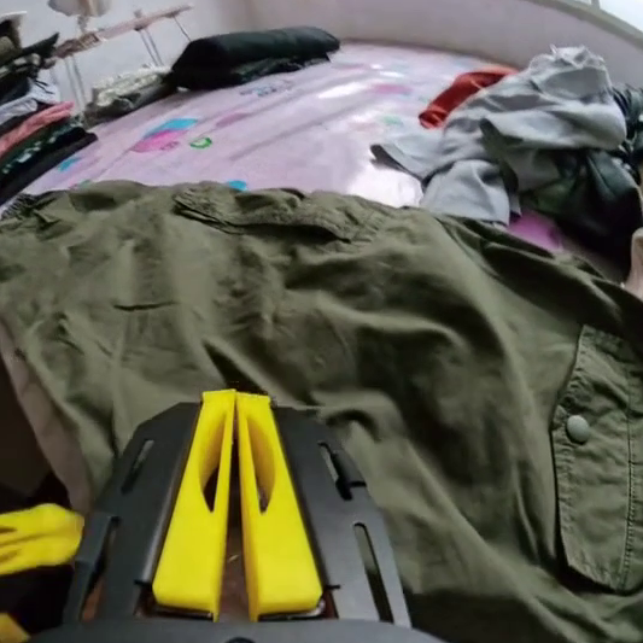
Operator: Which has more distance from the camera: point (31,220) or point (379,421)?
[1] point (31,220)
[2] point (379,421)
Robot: 1
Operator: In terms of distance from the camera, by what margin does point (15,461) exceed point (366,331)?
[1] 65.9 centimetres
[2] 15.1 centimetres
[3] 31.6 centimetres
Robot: 1
